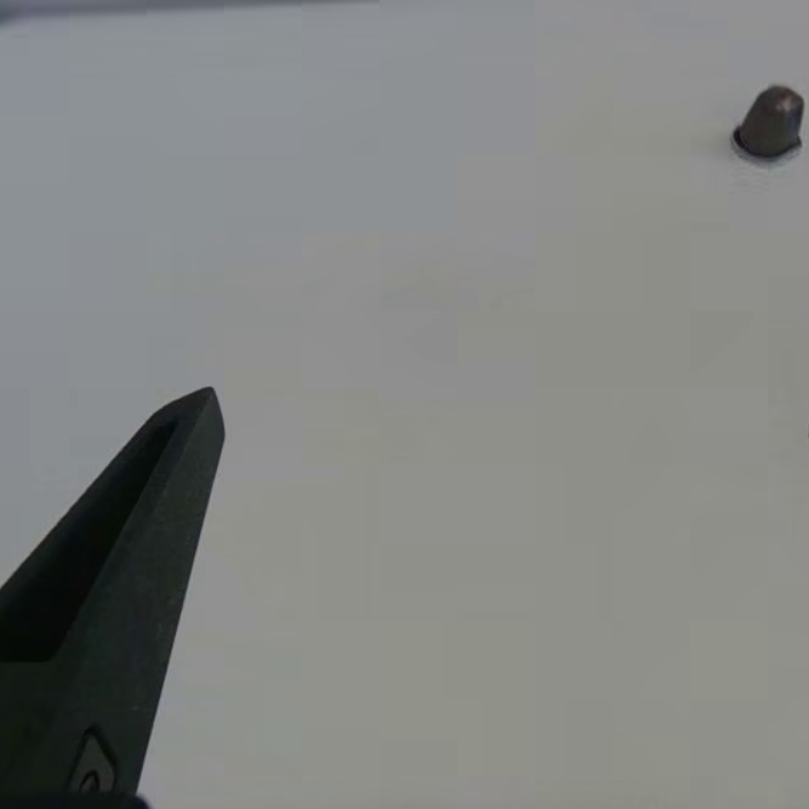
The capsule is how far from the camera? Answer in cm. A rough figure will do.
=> 40
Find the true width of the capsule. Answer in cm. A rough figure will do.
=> 3
